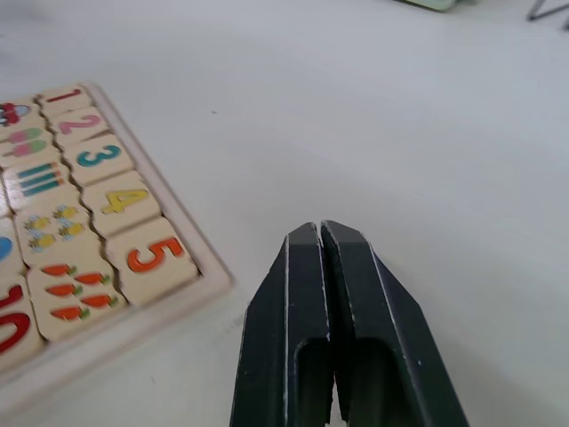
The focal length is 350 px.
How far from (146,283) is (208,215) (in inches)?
1.64

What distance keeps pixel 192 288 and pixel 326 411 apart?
82mm

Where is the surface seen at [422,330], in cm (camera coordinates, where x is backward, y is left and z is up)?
(-6.2, -2.5, -2.1)

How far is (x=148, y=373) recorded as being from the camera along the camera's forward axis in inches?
4.48

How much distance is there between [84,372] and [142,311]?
25mm

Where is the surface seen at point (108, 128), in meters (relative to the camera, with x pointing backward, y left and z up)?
(-0.202, 0.103, 0.049)

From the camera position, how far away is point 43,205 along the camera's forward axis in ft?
0.52

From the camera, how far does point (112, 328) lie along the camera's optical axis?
0.398ft

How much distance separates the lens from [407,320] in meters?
0.06

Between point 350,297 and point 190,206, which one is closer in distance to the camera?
point 350,297

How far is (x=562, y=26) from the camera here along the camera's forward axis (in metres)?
0.34

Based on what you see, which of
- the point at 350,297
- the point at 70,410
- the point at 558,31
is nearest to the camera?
the point at 350,297

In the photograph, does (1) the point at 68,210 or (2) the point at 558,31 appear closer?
(1) the point at 68,210

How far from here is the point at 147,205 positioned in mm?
161

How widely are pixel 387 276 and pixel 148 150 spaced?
6.30 inches

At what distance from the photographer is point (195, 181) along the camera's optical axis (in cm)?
17.7

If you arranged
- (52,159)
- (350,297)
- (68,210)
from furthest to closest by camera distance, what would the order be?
(52,159) → (68,210) → (350,297)

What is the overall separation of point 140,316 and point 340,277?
0.09 meters

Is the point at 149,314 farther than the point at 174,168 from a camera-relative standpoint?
No

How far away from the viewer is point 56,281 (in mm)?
131

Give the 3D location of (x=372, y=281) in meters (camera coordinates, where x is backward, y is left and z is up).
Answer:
(-0.068, -0.018, -0.014)

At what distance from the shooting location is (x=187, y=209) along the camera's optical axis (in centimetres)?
16.3

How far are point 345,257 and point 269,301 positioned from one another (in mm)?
19
